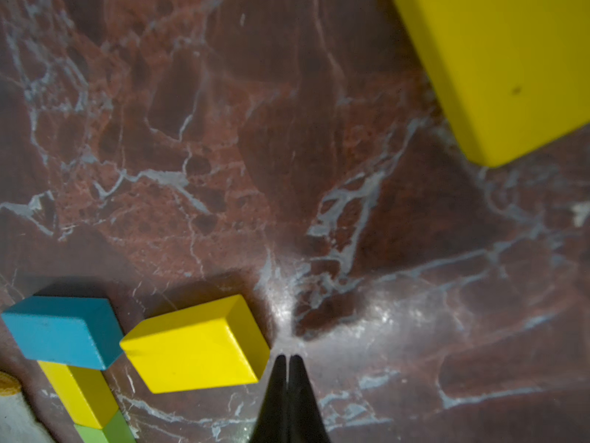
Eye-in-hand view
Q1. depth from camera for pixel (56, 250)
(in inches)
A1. approx. 4.7 inches

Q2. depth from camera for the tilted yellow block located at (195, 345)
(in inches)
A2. approx. 3.8 inches

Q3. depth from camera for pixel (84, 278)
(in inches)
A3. approx. 4.8 inches

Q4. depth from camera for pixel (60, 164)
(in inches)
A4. approx. 4.0 inches

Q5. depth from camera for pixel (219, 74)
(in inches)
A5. approx. 3.0 inches

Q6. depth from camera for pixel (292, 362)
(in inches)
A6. approx. 3.4 inches

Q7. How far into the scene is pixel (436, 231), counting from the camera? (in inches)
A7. approx. 3.0 inches

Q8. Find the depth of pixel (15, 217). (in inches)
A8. approx. 4.7 inches

